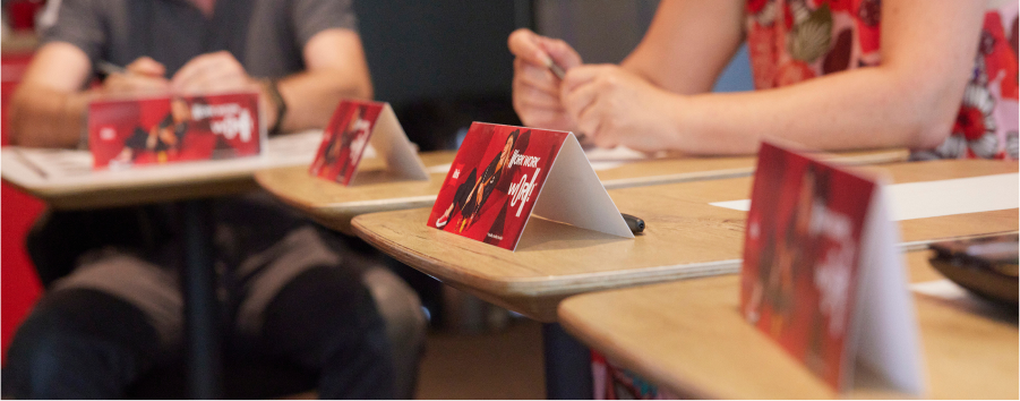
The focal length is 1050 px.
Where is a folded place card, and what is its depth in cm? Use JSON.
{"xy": [829, 272], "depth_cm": 54.1}
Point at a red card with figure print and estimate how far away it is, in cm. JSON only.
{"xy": [521, 186], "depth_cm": 77.8}
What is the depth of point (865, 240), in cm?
51.4
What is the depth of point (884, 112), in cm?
113.2
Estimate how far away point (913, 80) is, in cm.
110.7
